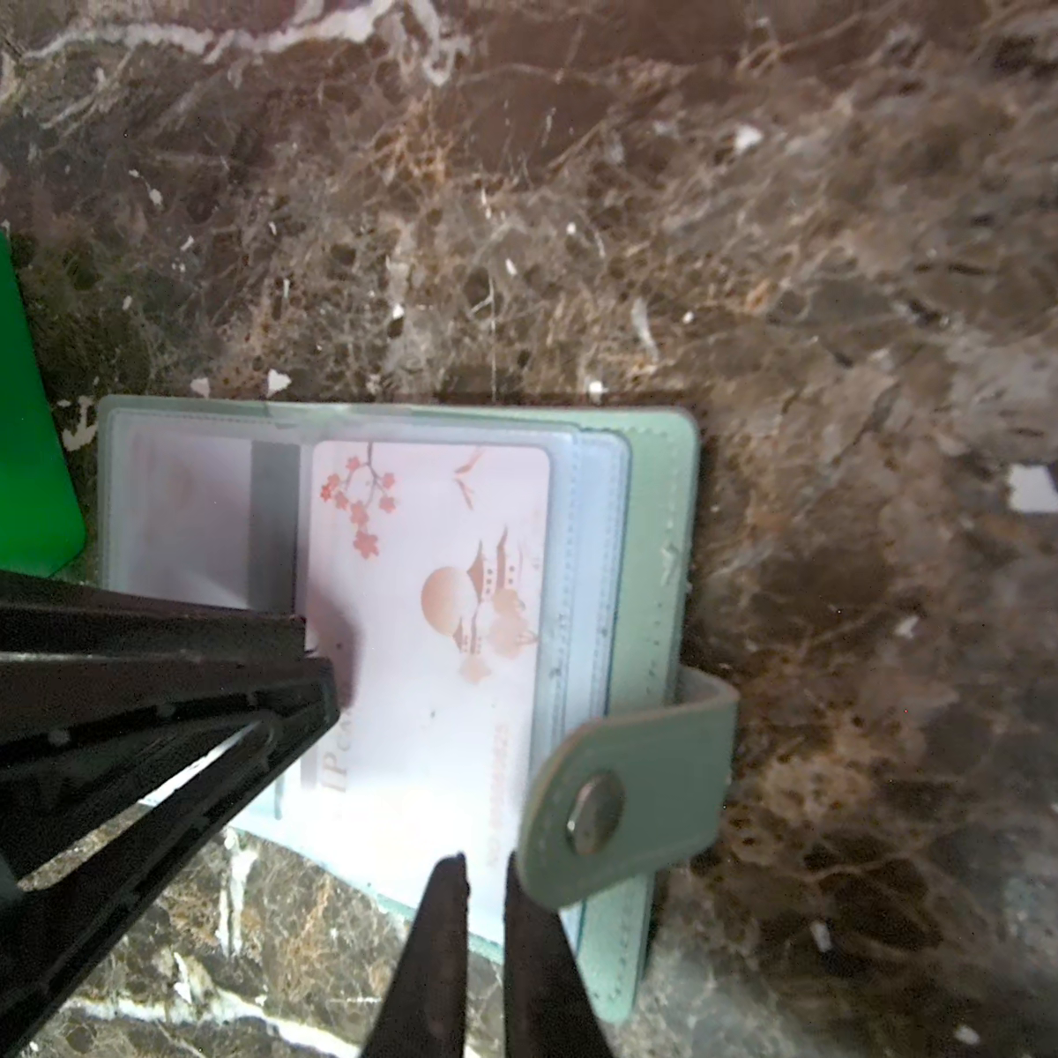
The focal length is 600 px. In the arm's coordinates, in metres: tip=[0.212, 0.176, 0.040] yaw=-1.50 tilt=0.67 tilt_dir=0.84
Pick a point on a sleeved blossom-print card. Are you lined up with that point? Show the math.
Sleeved blossom-print card: pixel (425, 545)
Where the gripper would land, going straight down: (529, 831)
Offset right in the picture ≈ -0.021 m
Offset up in the picture ≈ 0.052 m
Picture right, in the arm's axes = (cos(yaw), sin(yaw)) = (cos(-1.50), sin(-1.50)) = (0.071, -0.997)
Picture up, in the arm's axes = (-sin(yaw), cos(yaw)) = (0.997, 0.071)
Move = offset right × picture right + offset up × picture up = -0.021 × (0.071, -0.997) + 0.052 × (0.997, 0.071) = (0.050, 0.025) m
Goal = tip + move = (0.212, 0.176) + (0.050, 0.025) = (0.262, 0.201) m
Length of the move = √(0.050² + 0.025²) = 0.056 m
Lined up (within 0.02 m)? 0.056 ≥ 0.02, so no
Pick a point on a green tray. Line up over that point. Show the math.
Green tray: pixel (7, 509)
Where the gripper would land, going straight down: (529, 831)
Offset right in the picture ≈ -0.152 m
Offset up in the picture ≈ 0.062 m
Picture right, in the arm's axes = (cos(yaw), sin(yaw)) = (cos(-1.50), sin(-1.50)) = (0.071, -0.997)
Picture up, in the arm's axes = (-sin(yaw), cos(yaw)) = (0.997, 0.071)
Move = offset right × picture right + offset up × picture up = -0.152 × (0.071, -0.997) + 0.062 × (0.997, 0.071) = (0.051, 0.156) m
Goal = tip + move = (0.212, 0.176) + (0.051, 0.156) = (0.263, 0.332) m
Length of the move = √(0.051² + 0.156²) = 0.164 m
Lined up before moving (within 0.02 m)? 0.164 ≥ 0.02, so no
